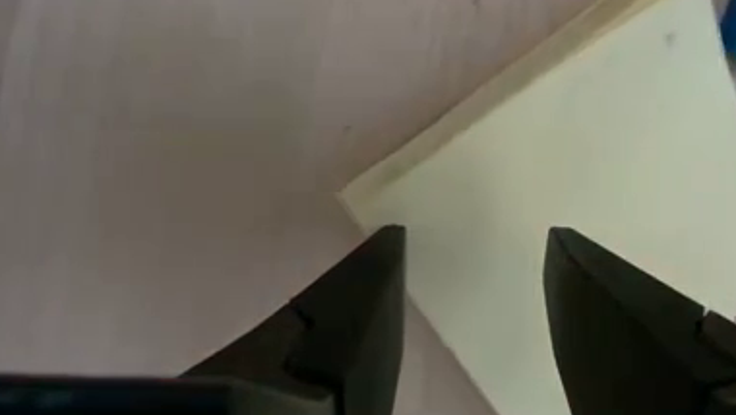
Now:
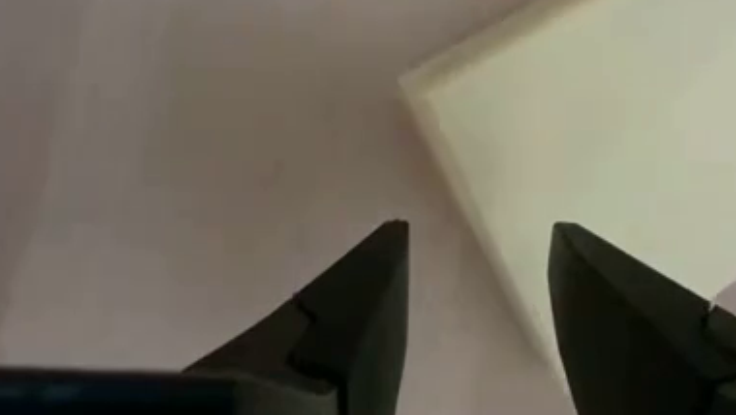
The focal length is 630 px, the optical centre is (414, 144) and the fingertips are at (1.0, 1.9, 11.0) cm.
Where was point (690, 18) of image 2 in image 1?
[637, 97]
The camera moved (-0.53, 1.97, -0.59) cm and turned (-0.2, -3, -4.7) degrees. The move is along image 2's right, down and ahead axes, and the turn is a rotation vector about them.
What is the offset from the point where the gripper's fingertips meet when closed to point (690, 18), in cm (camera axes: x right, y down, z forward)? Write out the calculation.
Match in image 1: (637, 97)
Lens distortion: small
Corrected for the turn = (637, 97) rotated by (0.2, 3, 4.7) degrees = (678, 114)
Disparity in y = 114 - 18 = 96 px
Pixels from centre = 114 - 144 = -30 px
Depth = (focal length · move down - pixels from centre · move ahead) / disparity = (630 · 1.97 - (-30) · (-0.59)) / 96 = (1241.1 - 17.7) / 96 = 1223.4 / 96 = 12.7 cm
Right of the camera = (x - centre x) · depth / focal length = (690 - 414) · 12.7 / 630 = 5.6 cm
Down from the camera = (y - centre y) · depth / focal length = (18 - 144) · 12.7 / 630 = -2.5 cm
From the fingertips = (right, down, depth) - fingertips = (5.6, -2.5, 12.7) - (1.0, 1.9, 11.0) = (4.6, -4.4, 1.7) cm
Between the fingers? no
